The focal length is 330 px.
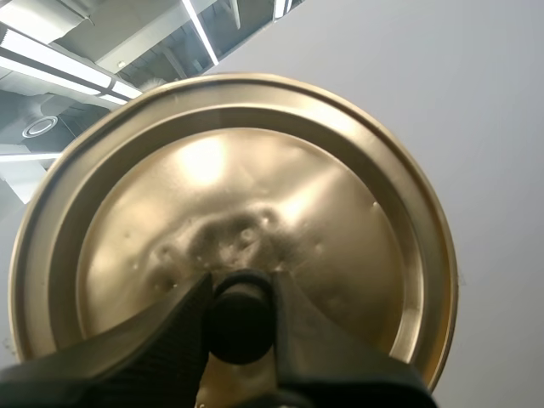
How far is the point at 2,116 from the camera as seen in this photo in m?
2.096

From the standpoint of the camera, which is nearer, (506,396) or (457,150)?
(457,150)

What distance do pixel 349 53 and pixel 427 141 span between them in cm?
13.6

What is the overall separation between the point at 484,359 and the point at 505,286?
100 millimetres

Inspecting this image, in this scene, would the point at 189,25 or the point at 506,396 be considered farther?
the point at 189,25

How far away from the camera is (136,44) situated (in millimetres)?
2415

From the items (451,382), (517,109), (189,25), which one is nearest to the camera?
(517,109)

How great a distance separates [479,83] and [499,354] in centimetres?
33.0

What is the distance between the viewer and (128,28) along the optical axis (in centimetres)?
230.5

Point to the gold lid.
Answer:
(238, 221)

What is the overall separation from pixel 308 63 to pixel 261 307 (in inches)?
13.49

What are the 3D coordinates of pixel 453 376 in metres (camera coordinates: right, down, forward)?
(0.222, 0.220, 0.413)

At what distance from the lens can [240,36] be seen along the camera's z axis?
2683 millimetres

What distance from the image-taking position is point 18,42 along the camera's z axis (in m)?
0.949

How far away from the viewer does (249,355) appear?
4.41 inches

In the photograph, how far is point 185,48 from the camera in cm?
265.2

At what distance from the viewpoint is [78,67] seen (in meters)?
1.161

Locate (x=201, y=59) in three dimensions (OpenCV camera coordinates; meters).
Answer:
(-0.635, -1.190, 2.712)
